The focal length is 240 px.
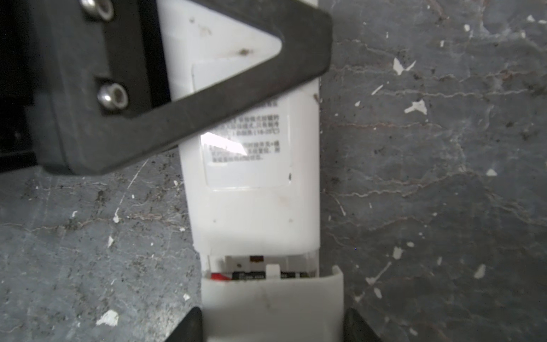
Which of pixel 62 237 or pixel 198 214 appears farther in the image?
pixel 62 237

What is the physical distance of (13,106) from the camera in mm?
63

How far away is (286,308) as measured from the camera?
0.284 ft

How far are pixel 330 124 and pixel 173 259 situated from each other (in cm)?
11.1

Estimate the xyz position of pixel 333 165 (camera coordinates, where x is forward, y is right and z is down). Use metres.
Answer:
(0.128, 0.032, -0.002)

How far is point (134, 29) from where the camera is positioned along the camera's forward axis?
0.073 m

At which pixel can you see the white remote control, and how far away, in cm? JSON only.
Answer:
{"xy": [250, 196], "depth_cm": 8.9}

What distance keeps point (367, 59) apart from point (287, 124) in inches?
3.42

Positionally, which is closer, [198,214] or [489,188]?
[198,214]

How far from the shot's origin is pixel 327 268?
117 millimetres

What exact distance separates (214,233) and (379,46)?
13.2 cm

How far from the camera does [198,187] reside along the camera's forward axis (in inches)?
3.57

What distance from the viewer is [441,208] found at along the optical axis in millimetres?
116

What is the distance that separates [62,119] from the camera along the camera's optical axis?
6.4 cm

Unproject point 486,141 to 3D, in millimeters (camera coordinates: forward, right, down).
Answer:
(120, 108, -13)

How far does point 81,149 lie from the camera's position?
0.215 ft

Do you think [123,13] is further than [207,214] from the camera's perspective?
No

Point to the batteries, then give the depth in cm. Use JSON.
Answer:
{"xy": [254, 274], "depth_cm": 9.6}

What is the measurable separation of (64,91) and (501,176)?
176mm
